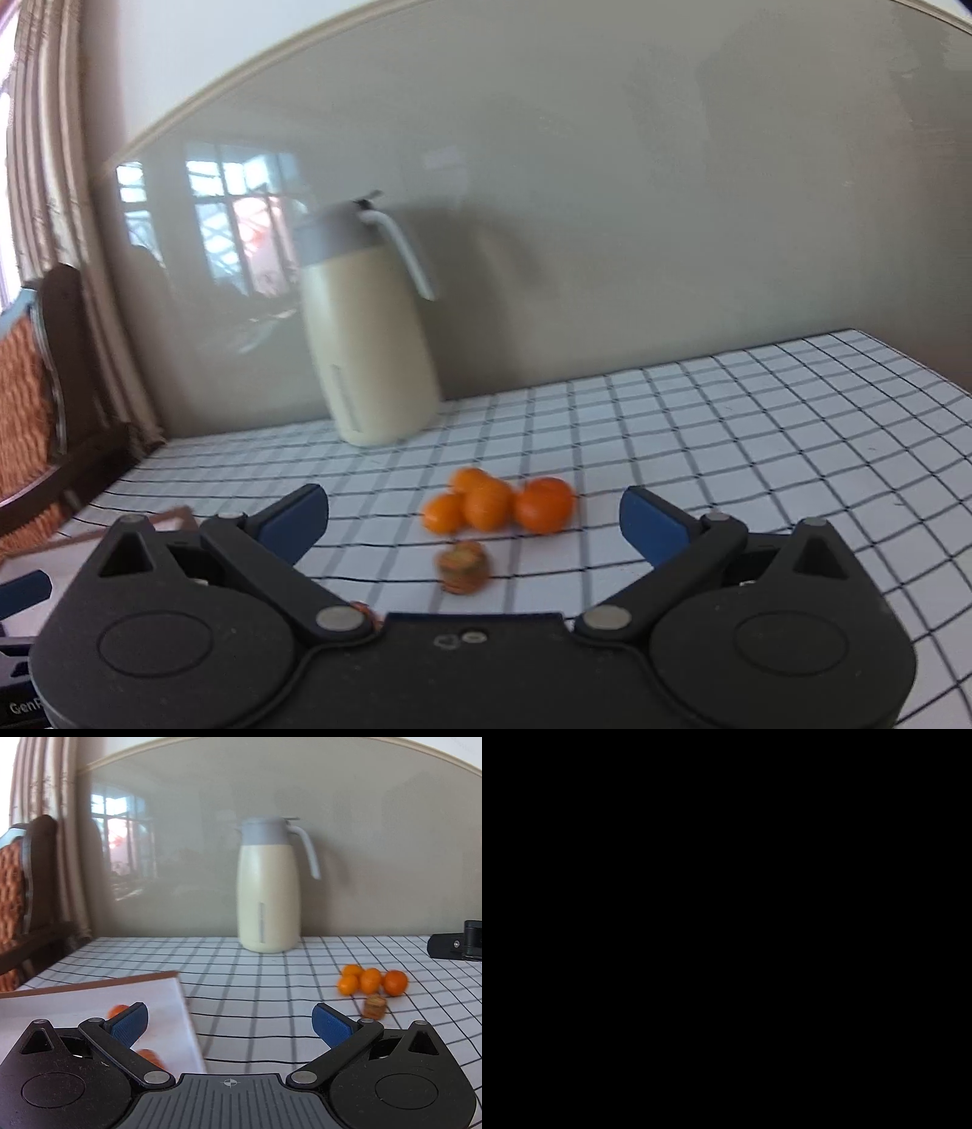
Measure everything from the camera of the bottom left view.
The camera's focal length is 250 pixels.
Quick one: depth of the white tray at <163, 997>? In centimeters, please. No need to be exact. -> 33 cm
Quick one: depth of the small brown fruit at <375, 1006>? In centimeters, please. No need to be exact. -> 27 cm
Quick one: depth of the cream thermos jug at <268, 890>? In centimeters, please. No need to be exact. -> 47 cm
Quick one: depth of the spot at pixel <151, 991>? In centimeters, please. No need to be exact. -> 32 cm
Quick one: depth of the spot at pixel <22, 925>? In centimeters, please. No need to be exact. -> 48 cm
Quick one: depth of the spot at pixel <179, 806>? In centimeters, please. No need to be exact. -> 57 cm
